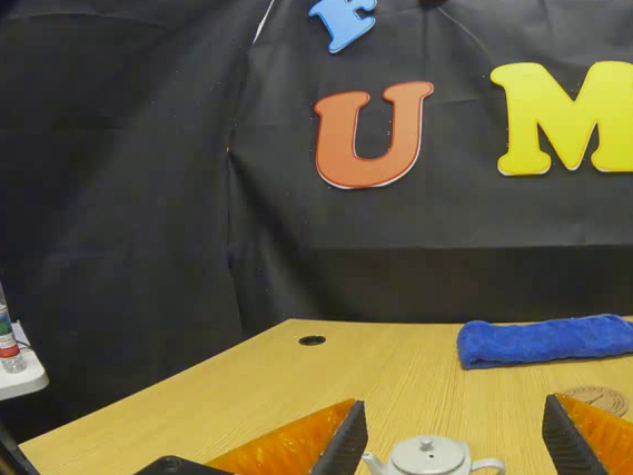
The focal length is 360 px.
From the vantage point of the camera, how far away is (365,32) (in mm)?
859

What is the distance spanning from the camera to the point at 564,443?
8.3cm

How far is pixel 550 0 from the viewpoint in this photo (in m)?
0.542

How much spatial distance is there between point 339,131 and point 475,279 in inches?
20.62

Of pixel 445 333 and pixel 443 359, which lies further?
pixel 445 333

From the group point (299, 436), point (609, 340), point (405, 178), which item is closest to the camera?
point (299, 436)

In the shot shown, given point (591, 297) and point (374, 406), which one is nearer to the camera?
point (374, 406)

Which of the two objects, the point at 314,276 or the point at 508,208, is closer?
the point at 508,208

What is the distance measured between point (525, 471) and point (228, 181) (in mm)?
992

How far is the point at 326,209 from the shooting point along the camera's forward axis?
842mm

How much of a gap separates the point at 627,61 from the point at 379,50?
2.048 ft

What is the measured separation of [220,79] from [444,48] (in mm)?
664

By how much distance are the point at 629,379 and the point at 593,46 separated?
30.31 inches

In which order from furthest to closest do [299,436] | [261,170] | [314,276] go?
[261,170] > [314,276] > [299,436]

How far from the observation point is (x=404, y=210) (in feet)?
2.394

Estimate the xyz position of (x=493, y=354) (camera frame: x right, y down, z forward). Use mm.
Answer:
(238, 190, 423)

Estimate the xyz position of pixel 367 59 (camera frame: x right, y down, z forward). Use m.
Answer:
(0.093, -0.544, 0.844)

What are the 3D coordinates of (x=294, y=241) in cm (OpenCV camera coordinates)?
(-5.7, 1.2, 88.5)

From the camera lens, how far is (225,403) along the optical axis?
407mm

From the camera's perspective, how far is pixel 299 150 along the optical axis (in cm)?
90.7

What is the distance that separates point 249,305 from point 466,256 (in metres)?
0.604

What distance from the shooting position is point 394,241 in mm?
734

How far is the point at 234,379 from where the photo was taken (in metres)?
0.485
